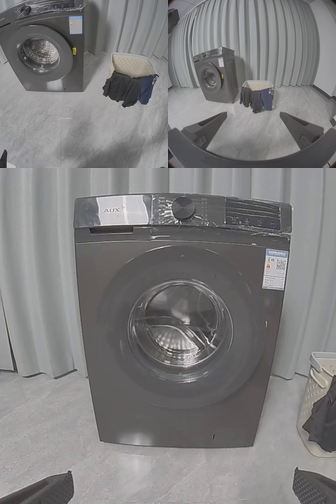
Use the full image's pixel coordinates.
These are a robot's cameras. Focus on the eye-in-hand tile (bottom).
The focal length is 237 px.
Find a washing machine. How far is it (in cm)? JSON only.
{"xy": [182, 323], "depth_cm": 67.3}
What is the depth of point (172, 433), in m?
0.817
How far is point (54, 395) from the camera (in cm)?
115.5
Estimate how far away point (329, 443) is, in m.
0.689
